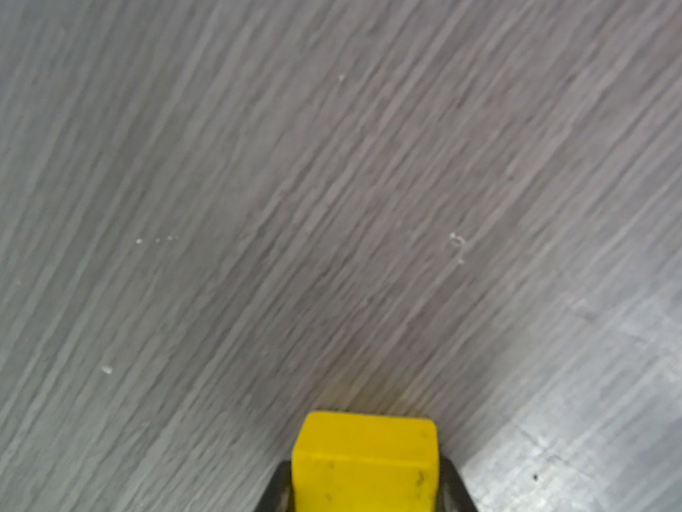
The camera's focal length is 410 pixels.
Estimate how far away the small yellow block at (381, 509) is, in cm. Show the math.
Actual size ~ 2.8 cm
Endpoints: (295, 509), (434, 509)
Size in the image = 434 - 295 = 139 px
Depth = focal length * actual size / size in the image = 410 * 2.8 / 139 = 8.3 cm
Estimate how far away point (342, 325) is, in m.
0.10
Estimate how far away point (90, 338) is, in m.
0.11
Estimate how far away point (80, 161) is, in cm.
9.8
